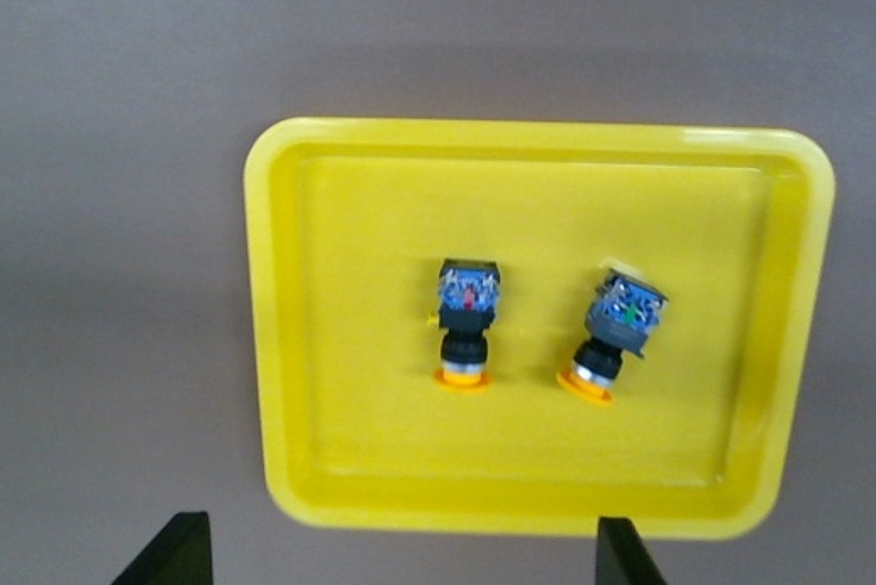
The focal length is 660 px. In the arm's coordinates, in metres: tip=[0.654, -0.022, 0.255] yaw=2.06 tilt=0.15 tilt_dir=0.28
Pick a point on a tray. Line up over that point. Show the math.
Tray: pixel (299, 392)
Where the gripper would land: (443, 290)
Offset right in the picture ≈ -0.097 m
Offset up in the picture ≈ -0.075 m
Picture right, in the arm's axes = (cos(yaw), sin(yaw)) = (cos(2.06), sin(2.06)) = (-0.470, 0.883)
Picture up, in the arm's axes = (-sin(yaw), cos(yaw)) = (-0.883, -0.470)
Move = offset right × picture right + offset up × picture up = -0.097 × (-0.470, 0.883) + (-0.075) × (-0.883, -0.470) = (0.112, -0.050) m
Goal = tip + move = (0.654, -0.022) + (0.112, -0.050) = (0.766, -0.072) m
Distance to move = √(0.112² + (-0.050)²) = 0.123 m
Already lined up (within 0.02 m)? 0.123 ≥ 0.02, so no
